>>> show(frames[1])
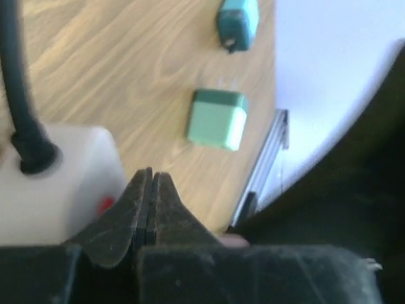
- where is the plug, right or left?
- left
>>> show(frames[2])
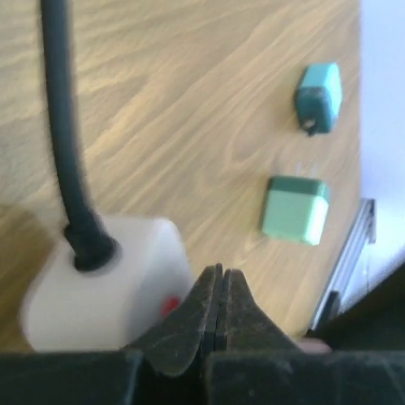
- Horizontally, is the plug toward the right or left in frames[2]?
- left
